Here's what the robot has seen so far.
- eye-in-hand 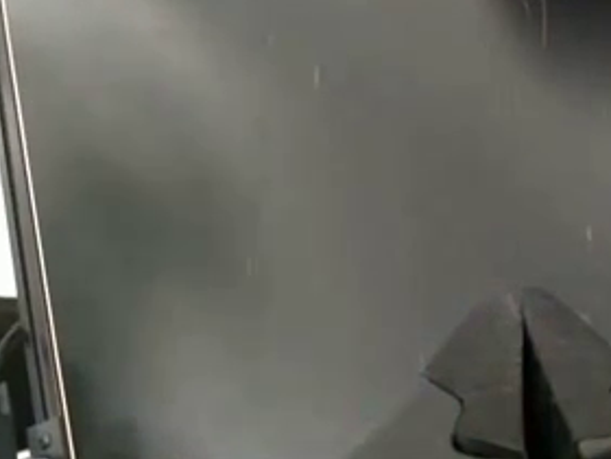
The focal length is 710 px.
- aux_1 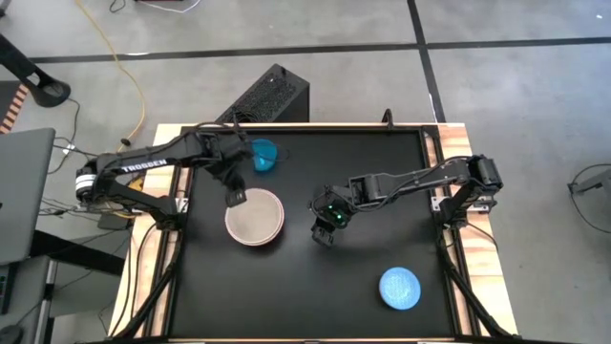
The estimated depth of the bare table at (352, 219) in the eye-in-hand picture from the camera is 0.318 meters.
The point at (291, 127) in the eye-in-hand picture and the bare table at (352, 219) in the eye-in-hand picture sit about 0.058 meters from each other.
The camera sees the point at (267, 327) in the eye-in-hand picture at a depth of 0.337 meters.
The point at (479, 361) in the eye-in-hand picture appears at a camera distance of 0.077 meters.
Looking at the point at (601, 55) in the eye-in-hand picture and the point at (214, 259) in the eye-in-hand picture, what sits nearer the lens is the point at (601, 55) in the eye-in-hand picture.
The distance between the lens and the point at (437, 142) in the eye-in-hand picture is 0.297 meters.
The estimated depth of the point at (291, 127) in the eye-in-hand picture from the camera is 0.343 meters.
